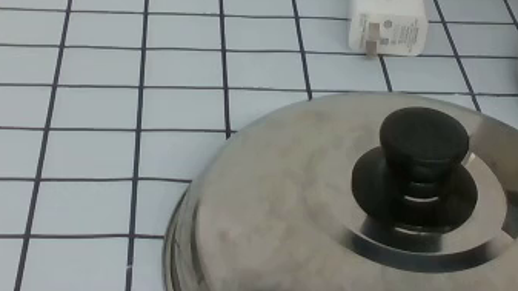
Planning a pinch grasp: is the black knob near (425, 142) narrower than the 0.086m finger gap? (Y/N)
Y.

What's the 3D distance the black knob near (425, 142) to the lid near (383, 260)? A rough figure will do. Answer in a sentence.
The actual distance between the black knob near (425, 142) and the lid near (383, 260) is close to 0.05m.

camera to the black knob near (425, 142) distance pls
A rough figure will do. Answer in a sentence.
Looking through the camera, the black knob near (425, 142) is about 0.37m away.

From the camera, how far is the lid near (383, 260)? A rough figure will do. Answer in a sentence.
In this image, the depth of the lid near (383, 260) is roughly 0.36m.

